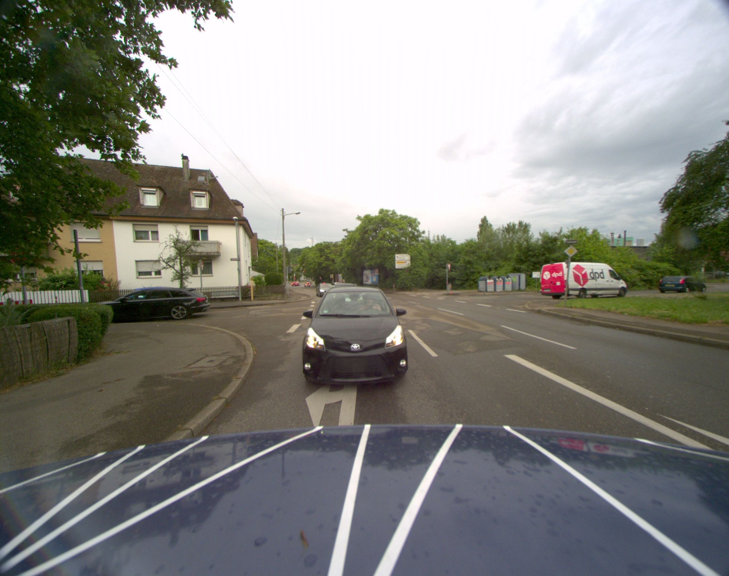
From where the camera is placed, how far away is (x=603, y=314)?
10.7 meters

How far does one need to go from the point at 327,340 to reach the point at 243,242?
2287 centimetres

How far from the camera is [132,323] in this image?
1237 centimetres

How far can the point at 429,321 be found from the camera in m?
11.0

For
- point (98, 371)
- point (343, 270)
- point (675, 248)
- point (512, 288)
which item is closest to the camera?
point (98, 371)

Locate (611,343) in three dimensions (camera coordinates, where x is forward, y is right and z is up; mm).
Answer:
(7049, 6548, -1463)

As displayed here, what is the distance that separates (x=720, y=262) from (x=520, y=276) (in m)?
19.5

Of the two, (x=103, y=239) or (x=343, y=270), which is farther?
(x=343, y=270)

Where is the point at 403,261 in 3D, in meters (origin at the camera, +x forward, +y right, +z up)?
(34.65, 5.08, 3.37)

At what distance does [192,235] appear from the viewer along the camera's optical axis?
76.7ft

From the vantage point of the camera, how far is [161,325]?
11681 mm

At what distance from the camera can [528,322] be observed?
10339 millimetres

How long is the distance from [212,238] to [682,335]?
27268mm

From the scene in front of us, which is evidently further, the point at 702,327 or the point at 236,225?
the point at 236,225

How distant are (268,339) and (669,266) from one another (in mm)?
48348

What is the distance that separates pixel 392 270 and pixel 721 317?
104 feet

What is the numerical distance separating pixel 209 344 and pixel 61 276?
731 inches

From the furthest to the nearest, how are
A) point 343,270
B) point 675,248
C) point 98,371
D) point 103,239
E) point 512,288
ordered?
point 343,270 > point 512,288 > point 103,239 > point 675,248 > point 98,371

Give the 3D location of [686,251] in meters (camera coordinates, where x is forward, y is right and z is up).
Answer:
(11.54, 14.00, 1.59)

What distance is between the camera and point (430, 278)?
147 feet

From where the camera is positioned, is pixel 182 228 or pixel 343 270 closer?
pixel 182 228

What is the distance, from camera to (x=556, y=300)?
18.0 metres

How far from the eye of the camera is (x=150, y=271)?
2200 cm
